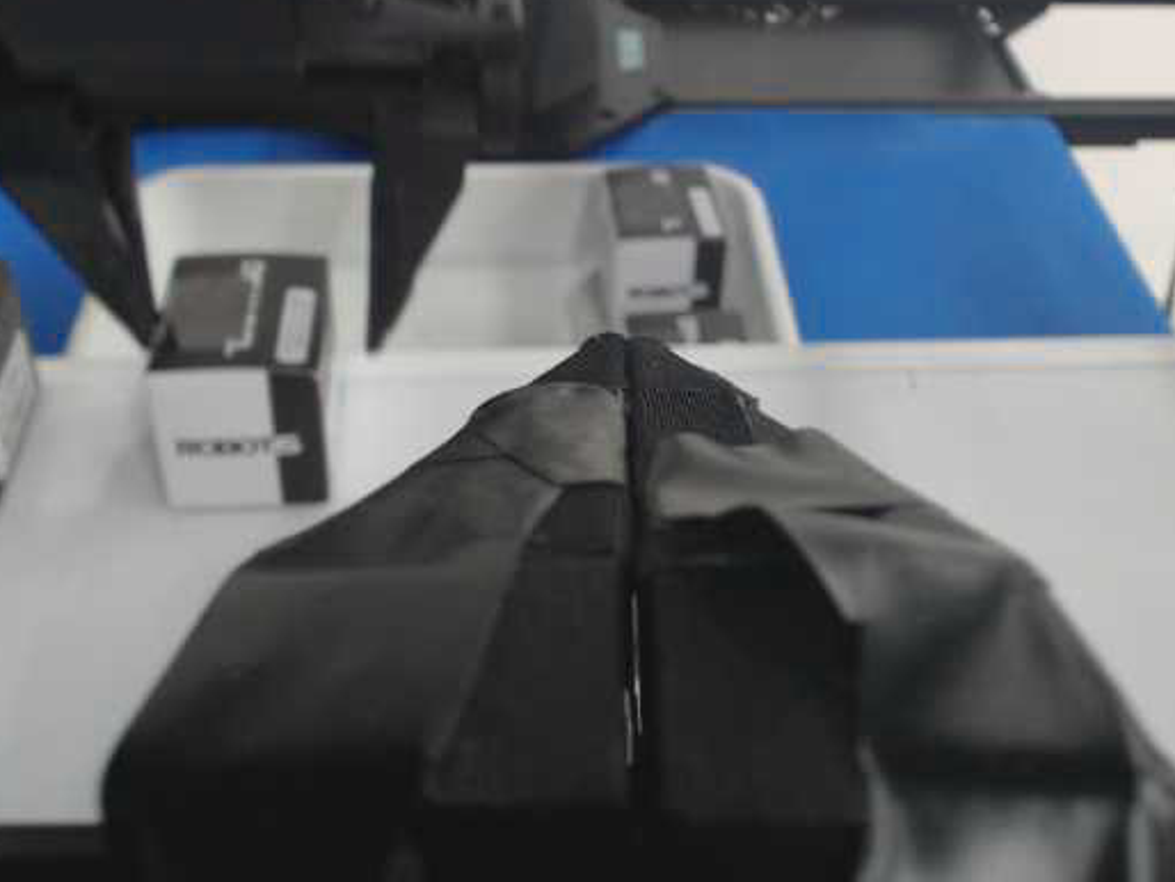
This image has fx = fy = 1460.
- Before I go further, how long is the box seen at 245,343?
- 3.0 inches
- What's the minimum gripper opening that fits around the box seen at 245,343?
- 2.0 inches
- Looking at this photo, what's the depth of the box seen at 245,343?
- 16.5 inches
